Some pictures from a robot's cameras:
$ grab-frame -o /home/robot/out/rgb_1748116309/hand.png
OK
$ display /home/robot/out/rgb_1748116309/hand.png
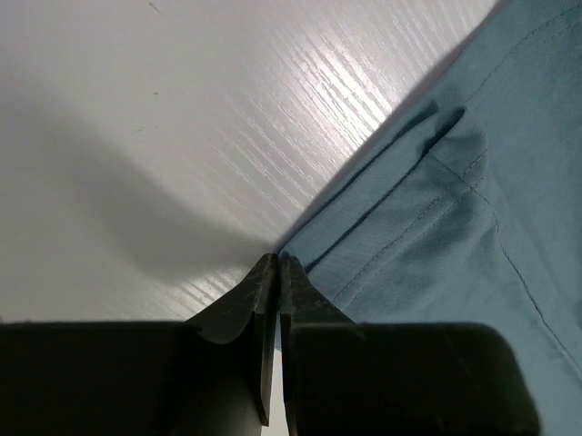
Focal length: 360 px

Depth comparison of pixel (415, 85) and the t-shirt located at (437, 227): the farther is the t-shirt located at (437, 227).
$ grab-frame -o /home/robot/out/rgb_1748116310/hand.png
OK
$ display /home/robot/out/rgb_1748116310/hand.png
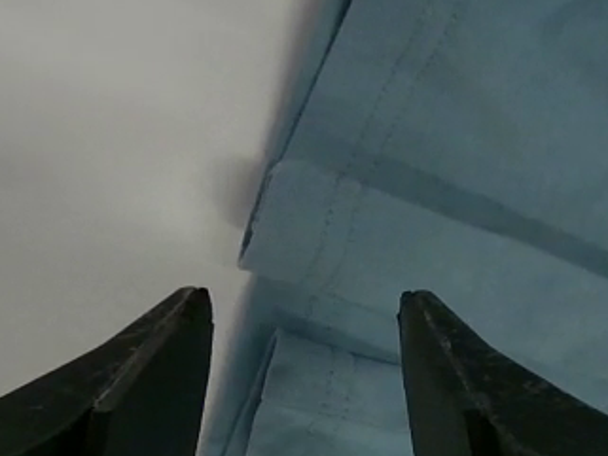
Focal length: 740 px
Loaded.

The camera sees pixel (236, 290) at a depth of 20 cm.
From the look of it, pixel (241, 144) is 20 cm from the camera.
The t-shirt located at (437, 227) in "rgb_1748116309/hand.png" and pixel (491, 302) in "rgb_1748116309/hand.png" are 7 cm apart.
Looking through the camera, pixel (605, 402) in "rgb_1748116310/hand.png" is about 20 cm away.
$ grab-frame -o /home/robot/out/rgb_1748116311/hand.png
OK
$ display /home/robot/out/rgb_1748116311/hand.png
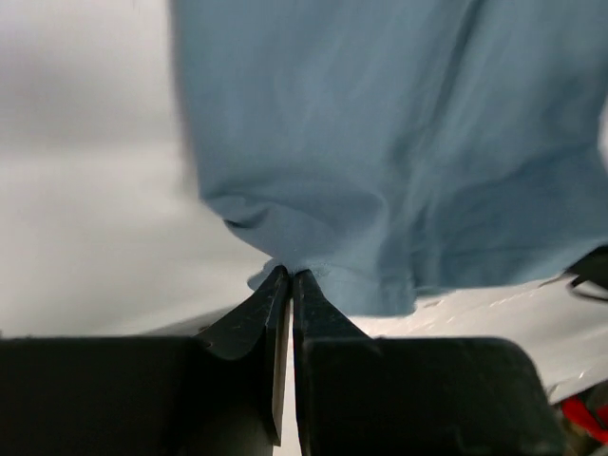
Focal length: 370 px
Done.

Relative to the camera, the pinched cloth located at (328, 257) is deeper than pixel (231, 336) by 13 cm.
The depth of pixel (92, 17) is 13 cm.
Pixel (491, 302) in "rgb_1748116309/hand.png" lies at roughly 19 cm from the camera.
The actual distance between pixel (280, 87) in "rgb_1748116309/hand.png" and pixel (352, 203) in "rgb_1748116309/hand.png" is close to 5 cm.
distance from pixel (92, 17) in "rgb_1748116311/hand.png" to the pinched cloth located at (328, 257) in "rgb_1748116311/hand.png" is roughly 15 cm
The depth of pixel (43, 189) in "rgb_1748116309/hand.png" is 11 cm.
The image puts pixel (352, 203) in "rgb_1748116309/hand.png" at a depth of 15 cm.
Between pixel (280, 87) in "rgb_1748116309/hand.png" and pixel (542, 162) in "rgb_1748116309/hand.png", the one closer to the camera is pixel (280, 87) in "rgb_1748116309/hand.png".
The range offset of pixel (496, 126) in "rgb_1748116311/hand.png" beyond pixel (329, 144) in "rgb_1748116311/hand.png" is 3 cm.
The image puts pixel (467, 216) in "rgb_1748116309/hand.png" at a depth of 16 cm.
